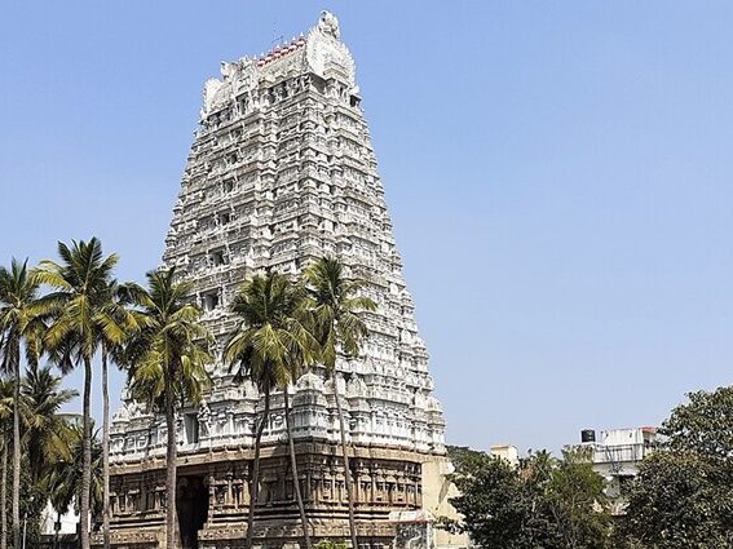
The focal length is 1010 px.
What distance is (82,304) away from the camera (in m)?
46.9

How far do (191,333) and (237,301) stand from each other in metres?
4.23

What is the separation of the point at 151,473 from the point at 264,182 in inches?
850

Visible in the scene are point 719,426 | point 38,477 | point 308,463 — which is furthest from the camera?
point 38,477

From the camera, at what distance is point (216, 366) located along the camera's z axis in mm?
66300

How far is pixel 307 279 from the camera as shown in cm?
5748

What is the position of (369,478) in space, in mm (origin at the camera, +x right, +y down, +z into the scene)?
(152, 12771, 63395)

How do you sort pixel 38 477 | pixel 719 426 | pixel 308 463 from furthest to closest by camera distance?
1. pixel 38 477
2. pixel 308 463
3. pixel 719 426

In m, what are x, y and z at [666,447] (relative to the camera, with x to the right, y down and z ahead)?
(14.03, 8.11, 48.00)

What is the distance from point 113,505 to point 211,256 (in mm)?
18932

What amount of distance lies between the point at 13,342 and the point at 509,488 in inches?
1004

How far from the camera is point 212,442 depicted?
64611mm

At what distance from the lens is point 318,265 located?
54.4 m

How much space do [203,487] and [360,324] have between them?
22.9m

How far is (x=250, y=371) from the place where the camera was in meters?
51.9

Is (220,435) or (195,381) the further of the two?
(220,435)

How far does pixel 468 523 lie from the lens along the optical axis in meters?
50.6

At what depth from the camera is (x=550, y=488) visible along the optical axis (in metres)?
49.3

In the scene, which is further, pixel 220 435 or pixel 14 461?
pixel 220 435

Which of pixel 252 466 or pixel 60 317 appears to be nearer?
pixel 60 317

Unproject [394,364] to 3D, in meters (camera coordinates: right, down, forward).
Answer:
(1.90, 6.09, 68.31)

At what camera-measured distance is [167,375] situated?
158 ft

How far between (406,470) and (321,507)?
26.8ft
